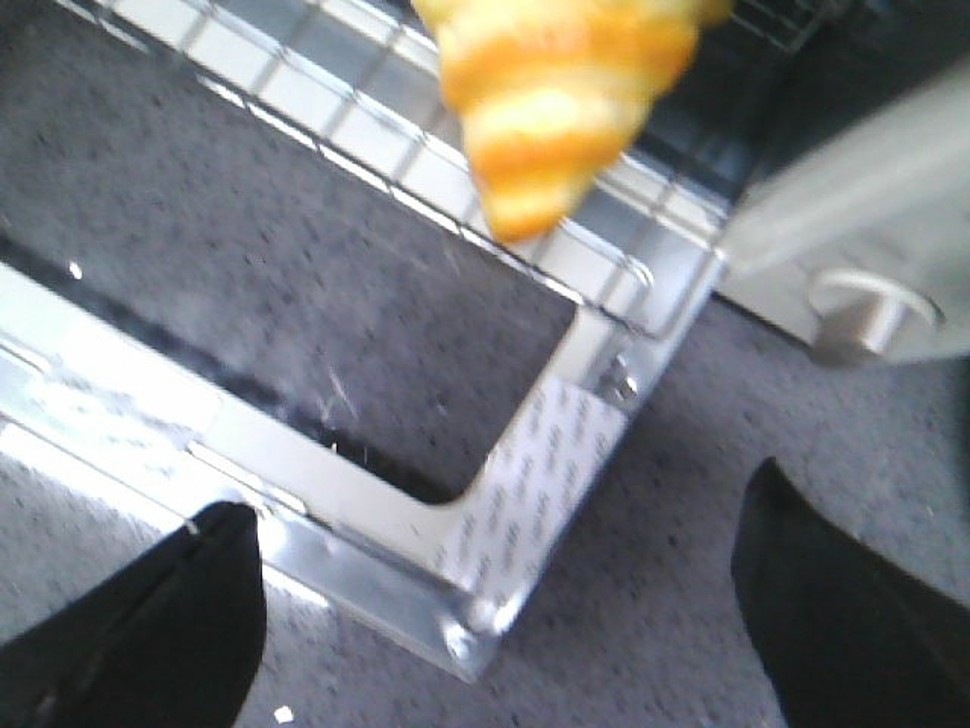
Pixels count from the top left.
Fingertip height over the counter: 0.157 metres
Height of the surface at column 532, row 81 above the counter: 0.109 metres
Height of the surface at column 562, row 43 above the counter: 0.116 metres
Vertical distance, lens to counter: 0.275 metres
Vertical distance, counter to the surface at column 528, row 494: 0.039 metres
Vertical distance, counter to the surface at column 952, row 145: 0.153 metres
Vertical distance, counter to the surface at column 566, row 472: 0.040 metres
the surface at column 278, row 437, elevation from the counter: 0.034 metres
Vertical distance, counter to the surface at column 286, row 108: 0.035 metres
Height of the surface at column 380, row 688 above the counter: 0.000 metres
